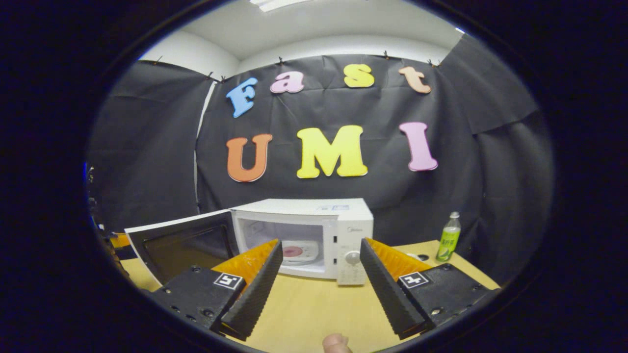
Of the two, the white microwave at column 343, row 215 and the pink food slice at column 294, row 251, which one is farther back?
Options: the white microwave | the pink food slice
the pink food slice

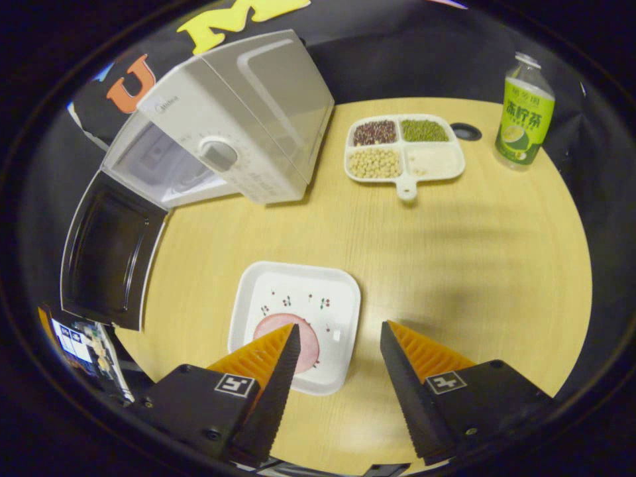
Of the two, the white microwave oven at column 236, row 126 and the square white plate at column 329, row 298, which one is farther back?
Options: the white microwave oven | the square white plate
the square white plate

